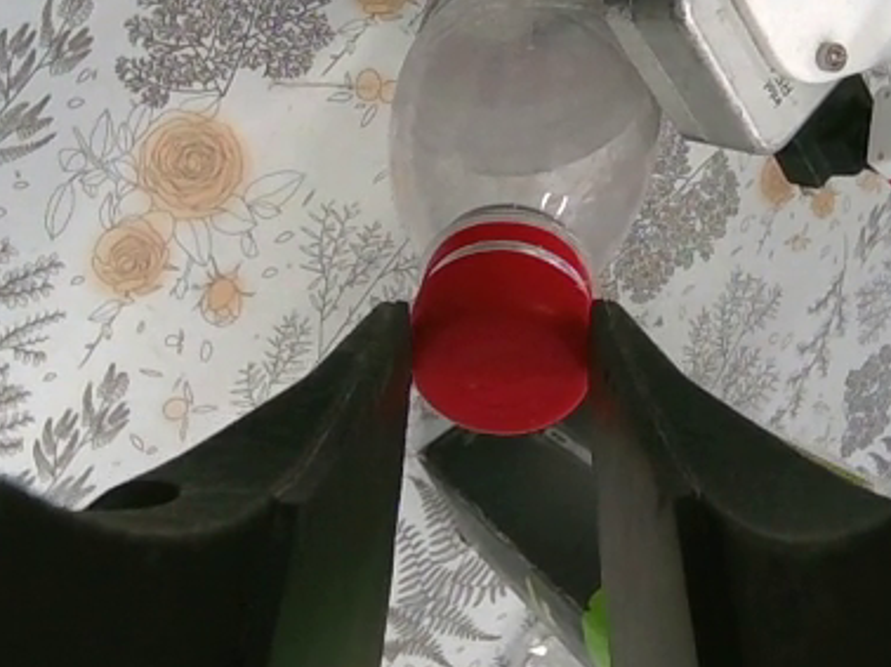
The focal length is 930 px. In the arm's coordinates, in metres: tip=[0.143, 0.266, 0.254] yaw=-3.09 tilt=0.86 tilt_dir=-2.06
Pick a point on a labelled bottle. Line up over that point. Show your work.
Labelled bottle: at (524, 121)
Where the gripper would land: (499, 322)
Offset right in the image ≈ 0.027 m
Offset up in the image ≈ 0.029 m
Image right, in the arm's axes = (cos(yaw), sin(yaw)) = (cos(-3.09), sin(-3.09)) = (-0.999, -0.052)
Image up, in the arm's axes = (-sin(yaw), cos(yaw)) = (0.052, -0.999)
Move = offset right × image right + offset up × image up = 0.027 × (-0.999, -0.052) + 0.029 × (0.052, -0.999) = (-0.025, -0.030) m
Goal = tip + move = (0.143, 0.266) + (-0.025, -0.030) = (0.118, 0.236) m
Length of the move = √((-0.025)² + (-0.030)²) = 0.039 m
Lined up to begin with (within 0.02 m)? 0.039 ≥ 0.02, so no
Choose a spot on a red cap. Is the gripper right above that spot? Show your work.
Red cap: at (503, 298)
Where the gripper would land: (499, 322)
Offset right in the image ≈ -0.003 m
Offset up in the image ≈ 0.005 m
Image right, in the arm's axes = (cos(yaw), sin(yaw)) = (cos(-3.09), sin(-3.09)) = (-0.999, -0.052)
Image up, in the arm's axes = (-sin(yaw), cos(yaw)) = (0.052, -0.999)
Move = offset right × image right + offset up × image up = -0.003 × (-0.999, -0.052) + 0.005 × (0.052, -0.999) = (0.003, -0.005) m
Goal = tip + move = (0.143, 0.266) + (0.003, -0.005) = (0.146, 0.261) m
Length of the move = √(0.003² + (-0.005)²) = 0.006 m
Lined up (within 0.02 m)? 0.006 < 0.02, so yes
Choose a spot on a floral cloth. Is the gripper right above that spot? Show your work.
Floral cloth: at (74, 215)
Where the gripper would land: (499, 322)
Offset right in the image ≈ -0.042 m
Offset up in the image ≈ -0.017 m (measured in the arm's xy plane; from this camera angle, the point appears above the landing spot)
Image right, in the arm's axes = (cos(yaw), sin(yaw)) = (cos(-3.09), sin(-3.09)) = (-0.999, -0.052)
Image up, in the arm's axes = (-sin(yaw), cos(yaw)) = (0.052, -0.999)
Move = offset right × image right + offset up × image up = -0.042 × (-0.999, -0.052) + (-0.017) × (0.052, -0.999) = (0.041, 0.019) m
Goal = tip + move = (0.143, 0.266) + (0.041, 0.019) = (0.184, 0.285) m
Length of the move = √(0.041² + 0.019²) = 0.045 m
Lined up (within 0.02 m)? 0.045 ≥ 0.02, so no
